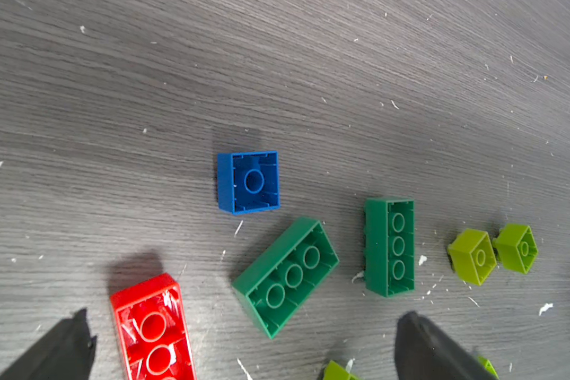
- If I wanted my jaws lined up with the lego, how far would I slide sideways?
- 31 mm right.
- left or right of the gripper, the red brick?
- Left.
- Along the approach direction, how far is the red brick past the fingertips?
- 52 mm.
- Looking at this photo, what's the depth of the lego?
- 220 mm.
